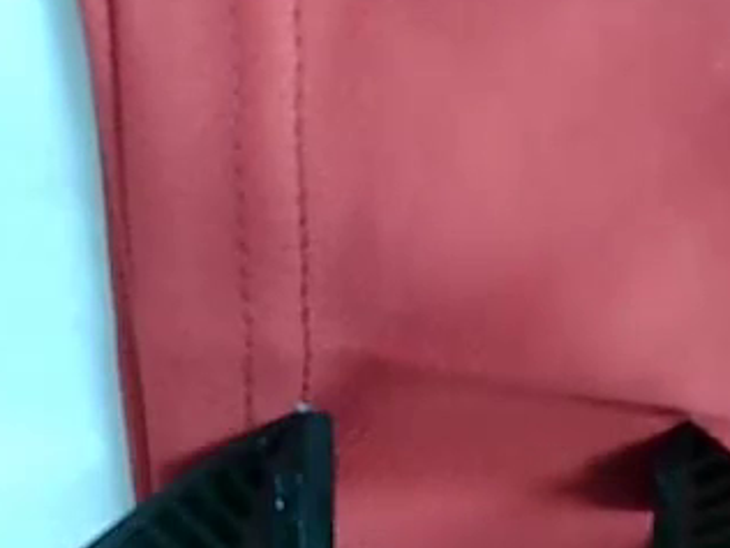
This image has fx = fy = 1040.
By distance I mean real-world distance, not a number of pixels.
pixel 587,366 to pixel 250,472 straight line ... 1.6in
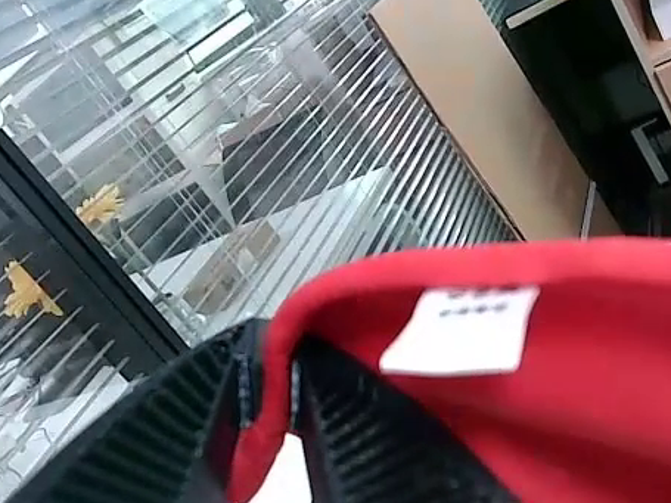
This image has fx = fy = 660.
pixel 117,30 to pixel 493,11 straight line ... 49.5in
